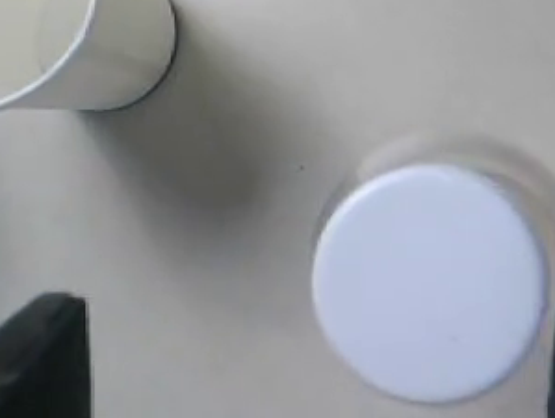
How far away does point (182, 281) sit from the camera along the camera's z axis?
1.063 ft

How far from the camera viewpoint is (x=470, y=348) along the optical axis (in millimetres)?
142

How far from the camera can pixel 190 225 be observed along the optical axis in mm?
324

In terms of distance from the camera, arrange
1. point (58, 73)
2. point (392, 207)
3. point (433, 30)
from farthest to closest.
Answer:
point (433, 30) > point (58, 73) > point (392, 207)

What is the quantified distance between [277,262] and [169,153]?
55 millimetres

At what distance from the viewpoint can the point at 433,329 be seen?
0.144 metres

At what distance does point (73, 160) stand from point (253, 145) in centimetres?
6.8

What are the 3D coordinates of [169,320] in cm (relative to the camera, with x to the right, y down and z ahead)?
(-3.7, 3.8, 32.5)

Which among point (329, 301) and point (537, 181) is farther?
point (537, 181)

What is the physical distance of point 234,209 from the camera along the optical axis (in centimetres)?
31.9

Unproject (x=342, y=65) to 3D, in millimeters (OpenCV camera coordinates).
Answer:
(22, -49, 309)

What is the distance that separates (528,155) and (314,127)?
72mm

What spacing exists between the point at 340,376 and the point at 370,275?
0.550 feet

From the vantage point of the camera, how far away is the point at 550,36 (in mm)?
290

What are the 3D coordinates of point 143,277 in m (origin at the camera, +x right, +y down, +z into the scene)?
(-0.047, 0.024, 0.328)

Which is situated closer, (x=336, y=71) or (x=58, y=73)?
(x=58, y=73)

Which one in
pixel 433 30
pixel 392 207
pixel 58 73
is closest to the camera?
pixel 392 207

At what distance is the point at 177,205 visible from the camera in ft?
1.067

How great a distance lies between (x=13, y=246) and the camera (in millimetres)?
342

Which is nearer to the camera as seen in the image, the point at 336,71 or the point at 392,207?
the point at 392,207

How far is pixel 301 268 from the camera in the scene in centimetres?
31.3

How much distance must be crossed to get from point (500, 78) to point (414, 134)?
3.4 centimetres

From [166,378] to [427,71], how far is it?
0.452ft
